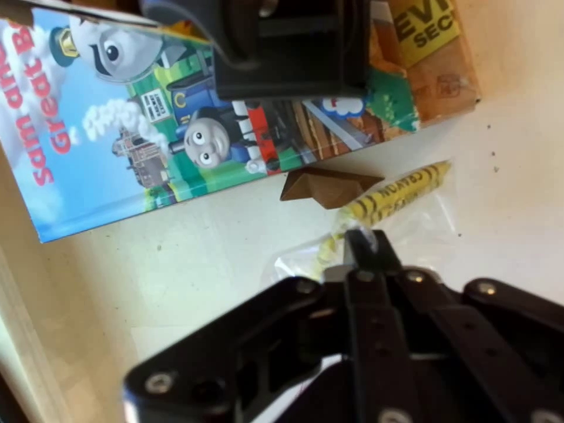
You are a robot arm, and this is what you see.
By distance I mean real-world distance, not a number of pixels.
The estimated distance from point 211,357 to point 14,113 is 25.9 centimetres.
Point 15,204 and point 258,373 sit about 35.9 centimetres from each other.
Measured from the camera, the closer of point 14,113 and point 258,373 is point 258,373.
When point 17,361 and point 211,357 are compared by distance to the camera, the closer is point 211,357.
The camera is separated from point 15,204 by 37.8 centimetres.
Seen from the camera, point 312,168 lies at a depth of 27.8 centimetres.
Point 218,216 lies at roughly 32.1 centimetres from the camera.
